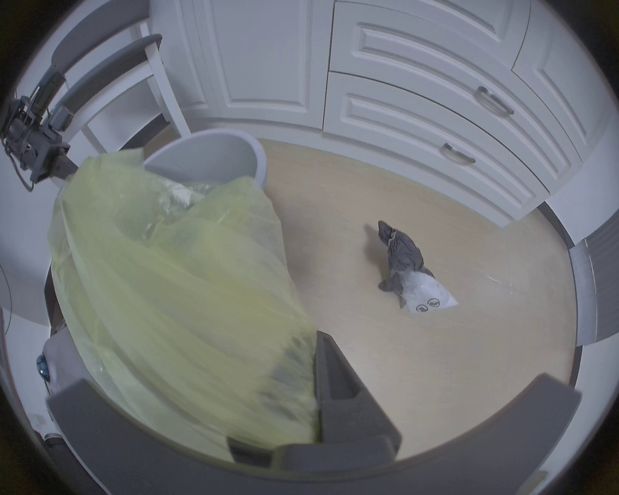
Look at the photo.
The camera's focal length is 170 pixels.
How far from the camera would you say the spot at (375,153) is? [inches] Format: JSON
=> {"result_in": 18.2}
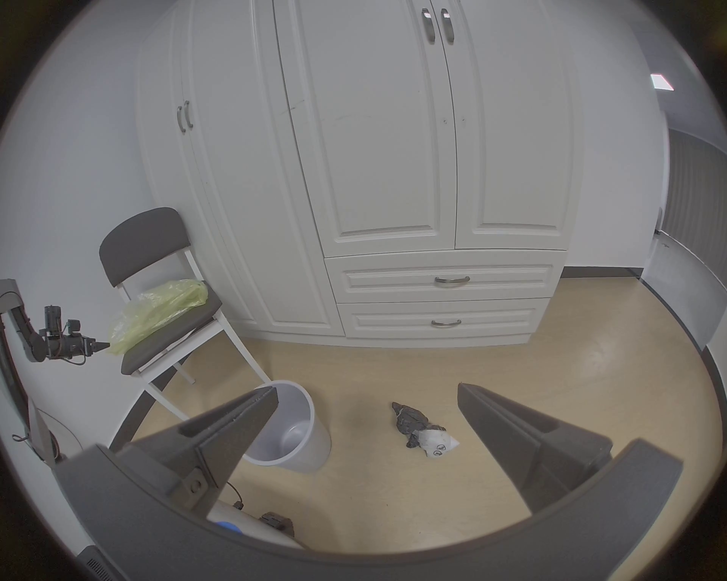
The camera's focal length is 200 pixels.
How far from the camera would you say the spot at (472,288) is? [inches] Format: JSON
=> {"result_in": 22.9}
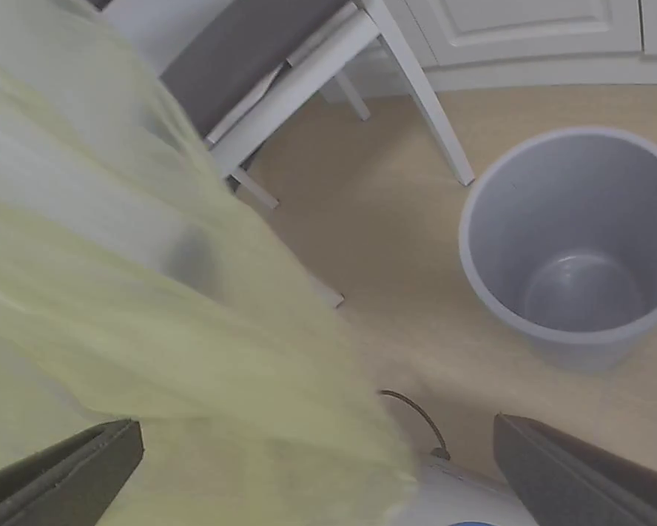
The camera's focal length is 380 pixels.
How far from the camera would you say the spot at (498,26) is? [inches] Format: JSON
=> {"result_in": 23.1}
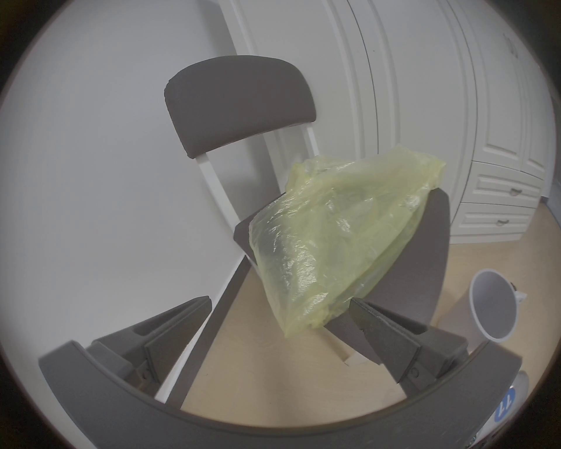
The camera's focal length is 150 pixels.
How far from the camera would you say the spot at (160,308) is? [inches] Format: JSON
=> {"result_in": 14.9}
